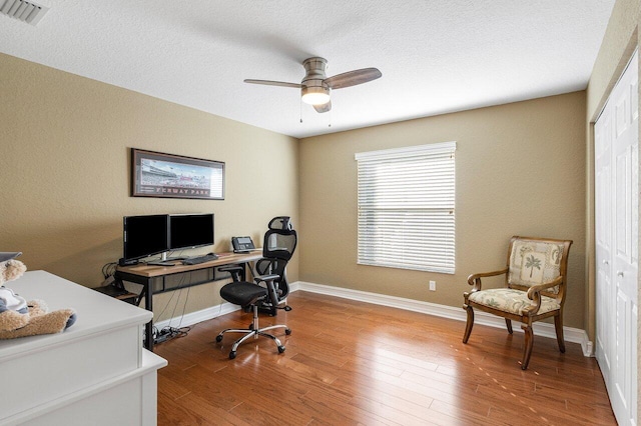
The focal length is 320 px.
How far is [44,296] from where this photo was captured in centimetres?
149

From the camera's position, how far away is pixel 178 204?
3637 mm

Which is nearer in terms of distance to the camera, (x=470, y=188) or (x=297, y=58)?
(x=297, y=58)

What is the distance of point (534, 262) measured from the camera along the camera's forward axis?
317 centimetres

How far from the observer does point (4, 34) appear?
2.20 m

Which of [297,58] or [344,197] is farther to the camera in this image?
[344,197]

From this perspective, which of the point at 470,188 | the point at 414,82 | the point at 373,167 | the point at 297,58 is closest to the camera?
the point at 297,58

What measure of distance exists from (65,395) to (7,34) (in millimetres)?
2552

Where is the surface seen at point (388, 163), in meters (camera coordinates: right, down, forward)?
(0.94, -0.69, 4.42)

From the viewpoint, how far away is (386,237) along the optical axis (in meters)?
4.47

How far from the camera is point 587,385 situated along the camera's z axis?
2391mm

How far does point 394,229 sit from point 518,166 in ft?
5.39

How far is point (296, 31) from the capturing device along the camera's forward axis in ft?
7.07

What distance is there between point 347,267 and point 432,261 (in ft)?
4.19

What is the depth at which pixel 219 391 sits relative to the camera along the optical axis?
7.61 ft

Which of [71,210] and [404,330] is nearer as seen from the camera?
[71,210]

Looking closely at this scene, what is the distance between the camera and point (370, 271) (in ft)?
15.0

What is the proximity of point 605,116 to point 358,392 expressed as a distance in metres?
2.74

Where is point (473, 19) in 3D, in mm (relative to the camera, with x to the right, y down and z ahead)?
(964, -1223, 2016)

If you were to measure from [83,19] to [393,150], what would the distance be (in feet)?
11.2

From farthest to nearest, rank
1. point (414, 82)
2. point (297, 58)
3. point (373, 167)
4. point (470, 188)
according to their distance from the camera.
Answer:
point (373, 167) > point (470, 188) > point (414, 82) > point (297, 58)

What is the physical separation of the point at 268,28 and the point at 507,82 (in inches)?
88.9

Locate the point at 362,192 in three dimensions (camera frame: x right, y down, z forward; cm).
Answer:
(61, -30, 467)
